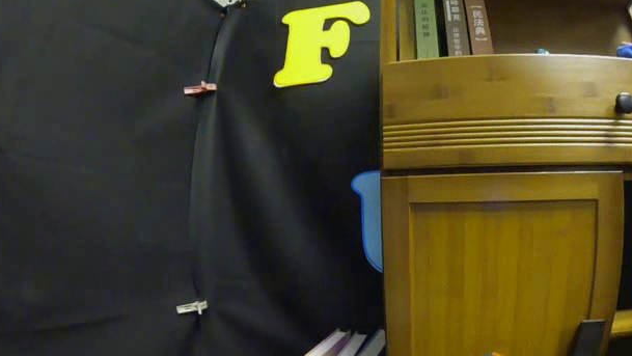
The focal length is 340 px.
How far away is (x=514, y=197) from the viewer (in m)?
0.304

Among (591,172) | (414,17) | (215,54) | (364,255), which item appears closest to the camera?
(591,172)

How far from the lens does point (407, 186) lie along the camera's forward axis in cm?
36.0

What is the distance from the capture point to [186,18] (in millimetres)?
945

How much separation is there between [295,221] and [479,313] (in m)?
0.645

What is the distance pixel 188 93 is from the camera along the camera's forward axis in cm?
97.9

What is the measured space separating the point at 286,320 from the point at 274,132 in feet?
2.053

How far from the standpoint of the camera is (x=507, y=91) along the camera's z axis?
318mm

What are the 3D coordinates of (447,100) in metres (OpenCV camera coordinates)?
(0.147, -0.105, 0.351)

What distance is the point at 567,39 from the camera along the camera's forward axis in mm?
580

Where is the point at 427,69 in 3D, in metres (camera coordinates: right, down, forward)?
(0.127, -0.154, 0.369)

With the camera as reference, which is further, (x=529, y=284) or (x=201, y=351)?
(x=201, y=351)

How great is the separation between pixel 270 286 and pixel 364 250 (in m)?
0.322

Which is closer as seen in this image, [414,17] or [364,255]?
[414,17]

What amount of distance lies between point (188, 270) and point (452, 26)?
3.238ft

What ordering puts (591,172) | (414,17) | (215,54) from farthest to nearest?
(215,54), (414,17), (591,172)

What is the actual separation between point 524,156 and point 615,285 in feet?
0.674

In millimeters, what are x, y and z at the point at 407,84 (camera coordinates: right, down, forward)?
(105, -131, 378)

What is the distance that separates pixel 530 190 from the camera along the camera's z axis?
0.971ft

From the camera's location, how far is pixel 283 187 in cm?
92.8

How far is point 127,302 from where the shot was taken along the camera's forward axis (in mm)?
708

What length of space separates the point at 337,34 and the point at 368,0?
174 mm

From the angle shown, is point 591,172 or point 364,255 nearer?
point 591,172
